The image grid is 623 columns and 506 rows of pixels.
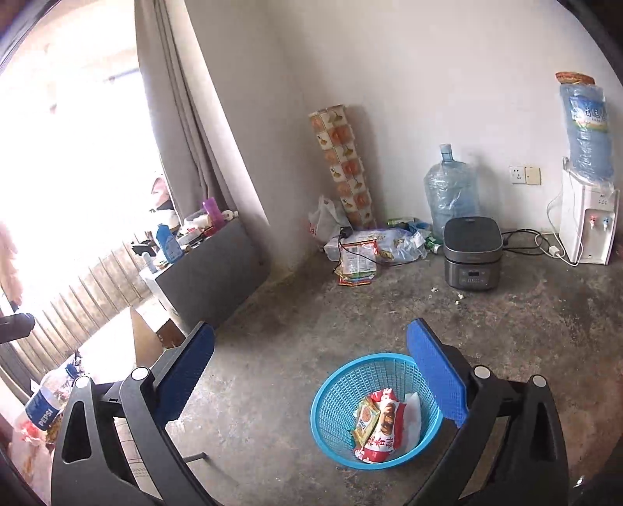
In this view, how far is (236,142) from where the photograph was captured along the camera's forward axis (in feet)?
3.512

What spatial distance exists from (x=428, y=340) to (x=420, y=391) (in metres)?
0.449

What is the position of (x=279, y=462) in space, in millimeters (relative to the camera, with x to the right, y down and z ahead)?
(-81, 558, 470)

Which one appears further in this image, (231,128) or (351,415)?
(231,128)

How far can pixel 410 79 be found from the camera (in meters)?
0.874

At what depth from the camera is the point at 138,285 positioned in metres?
1.941

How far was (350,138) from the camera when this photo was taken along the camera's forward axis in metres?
1.186

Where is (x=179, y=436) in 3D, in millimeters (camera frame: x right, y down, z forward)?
(-474, 653, 592)

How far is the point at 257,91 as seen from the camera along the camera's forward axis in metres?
1.088

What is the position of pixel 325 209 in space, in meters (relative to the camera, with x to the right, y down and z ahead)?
(0.092, -0.272, 1.353)

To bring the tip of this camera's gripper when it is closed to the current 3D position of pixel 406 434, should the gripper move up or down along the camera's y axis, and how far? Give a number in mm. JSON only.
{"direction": "down", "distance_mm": 320}

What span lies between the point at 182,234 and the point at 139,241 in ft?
2.487

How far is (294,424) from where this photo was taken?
0.575m

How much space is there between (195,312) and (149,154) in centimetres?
201.2

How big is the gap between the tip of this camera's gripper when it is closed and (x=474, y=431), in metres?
0.100

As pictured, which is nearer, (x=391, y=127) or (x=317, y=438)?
(x=317, y=438)

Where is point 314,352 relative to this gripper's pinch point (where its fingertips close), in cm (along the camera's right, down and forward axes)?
(1.9, 30.5, 68.2)

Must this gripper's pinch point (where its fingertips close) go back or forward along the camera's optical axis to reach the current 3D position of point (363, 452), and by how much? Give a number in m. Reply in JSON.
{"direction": "forward", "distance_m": 0.242}

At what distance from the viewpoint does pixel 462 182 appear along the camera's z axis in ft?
2.789

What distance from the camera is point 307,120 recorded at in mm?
1347

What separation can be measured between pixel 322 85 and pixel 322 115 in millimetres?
337

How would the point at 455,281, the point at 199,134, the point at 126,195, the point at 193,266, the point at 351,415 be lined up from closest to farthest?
1. the point at 351,415
2. the point at 455,281
3. the point at 193,266
4. the point at 199,134
5. the point at 126,195

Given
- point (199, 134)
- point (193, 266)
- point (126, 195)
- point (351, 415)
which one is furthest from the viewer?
point (126, 195)

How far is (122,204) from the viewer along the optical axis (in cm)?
174.5

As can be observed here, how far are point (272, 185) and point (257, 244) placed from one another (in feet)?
1.272

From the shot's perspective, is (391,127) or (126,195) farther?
(126,195)

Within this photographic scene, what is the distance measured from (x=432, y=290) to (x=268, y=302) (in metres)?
0.783
